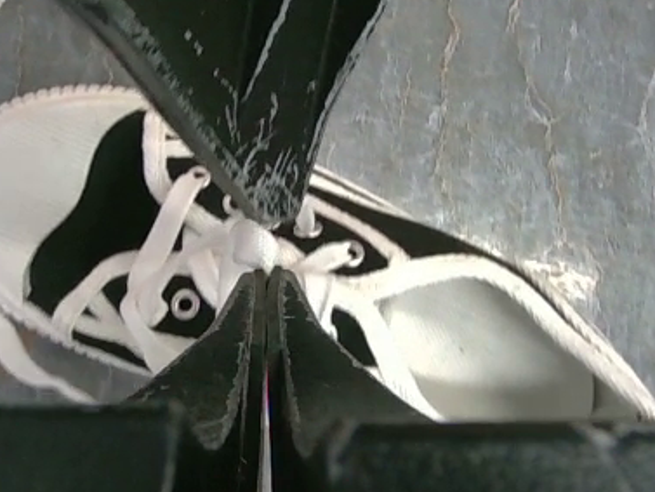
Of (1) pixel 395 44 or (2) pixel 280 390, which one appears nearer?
(2) pixel 280 390

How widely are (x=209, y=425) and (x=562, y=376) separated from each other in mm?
194

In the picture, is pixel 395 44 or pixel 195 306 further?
pixel 395 44

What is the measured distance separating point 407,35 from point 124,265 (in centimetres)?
16.0

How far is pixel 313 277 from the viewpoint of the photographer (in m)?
0.19

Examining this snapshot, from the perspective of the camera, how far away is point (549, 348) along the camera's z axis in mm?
239

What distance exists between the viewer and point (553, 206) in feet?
0.96

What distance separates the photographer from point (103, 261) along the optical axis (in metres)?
0.21

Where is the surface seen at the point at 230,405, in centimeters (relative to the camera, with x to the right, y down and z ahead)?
(-1.1, 1.9, 8.0)

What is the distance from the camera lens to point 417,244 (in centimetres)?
20.6

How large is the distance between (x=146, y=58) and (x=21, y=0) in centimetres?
19.3

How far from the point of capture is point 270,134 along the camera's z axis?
142 mm

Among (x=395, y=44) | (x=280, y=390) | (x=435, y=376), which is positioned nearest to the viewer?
(x=280, y=390)

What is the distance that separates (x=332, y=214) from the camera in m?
0.21

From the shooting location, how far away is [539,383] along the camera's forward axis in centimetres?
24.2

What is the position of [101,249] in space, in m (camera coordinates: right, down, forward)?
(-0.073, 0.001, 0.214)

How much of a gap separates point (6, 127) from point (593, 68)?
9.65 inches

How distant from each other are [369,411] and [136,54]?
6.6cm

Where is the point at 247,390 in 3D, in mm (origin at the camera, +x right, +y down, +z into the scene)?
(-10, 19, 89)

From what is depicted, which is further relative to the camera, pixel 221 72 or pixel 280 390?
pixel 221 72

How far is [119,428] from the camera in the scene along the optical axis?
1.30 inches

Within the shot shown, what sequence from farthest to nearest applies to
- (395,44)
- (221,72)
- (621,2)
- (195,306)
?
(621,2), (395,44), (195,306), (221,72)

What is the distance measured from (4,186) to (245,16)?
131 millimetres
